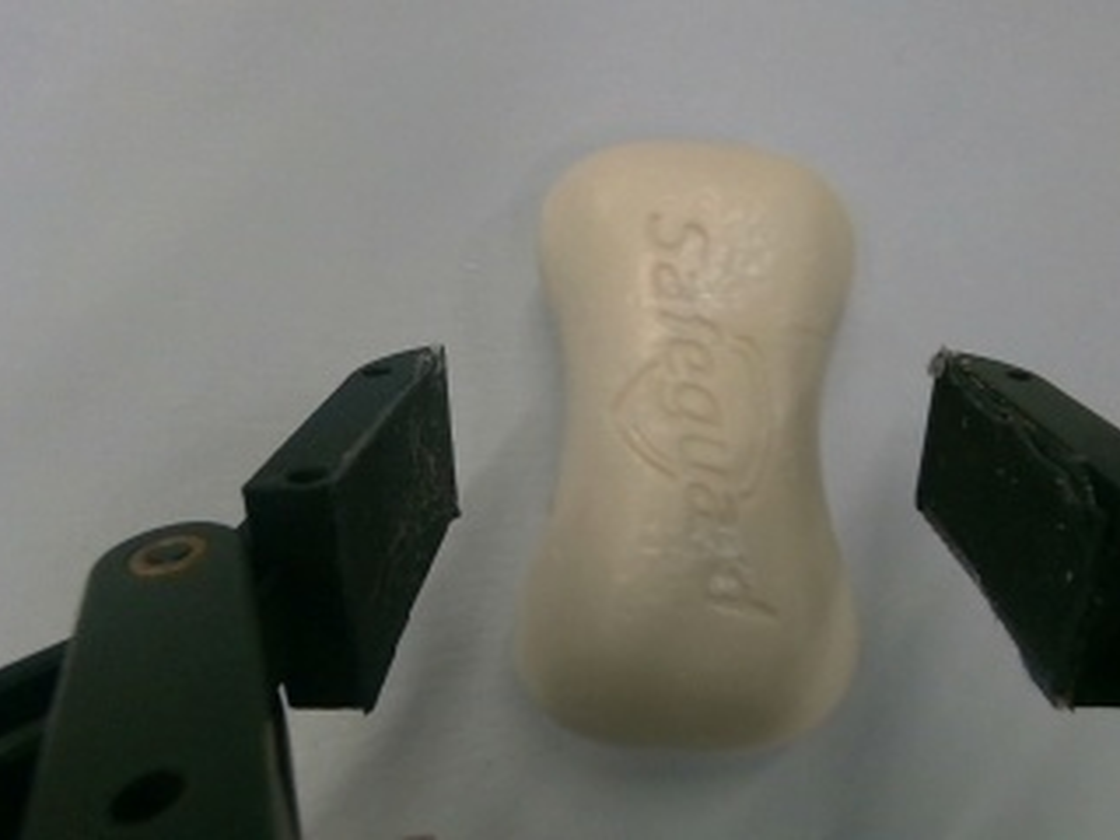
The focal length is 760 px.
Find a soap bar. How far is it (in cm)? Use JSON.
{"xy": [687, 621], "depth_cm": 10.4}
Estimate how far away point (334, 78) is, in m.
0.144
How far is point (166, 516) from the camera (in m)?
0.129
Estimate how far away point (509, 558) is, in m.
0.133
